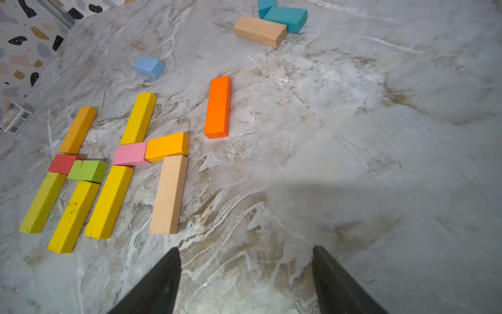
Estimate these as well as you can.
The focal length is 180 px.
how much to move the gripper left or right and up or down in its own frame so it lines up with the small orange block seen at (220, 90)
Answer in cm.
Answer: 4.0 left and 5.3 up
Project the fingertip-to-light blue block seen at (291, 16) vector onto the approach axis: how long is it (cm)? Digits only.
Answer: 25.8
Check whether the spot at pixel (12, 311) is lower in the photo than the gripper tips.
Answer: yes
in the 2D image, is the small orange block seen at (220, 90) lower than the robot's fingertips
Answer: no
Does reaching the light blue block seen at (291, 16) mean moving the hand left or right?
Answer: right
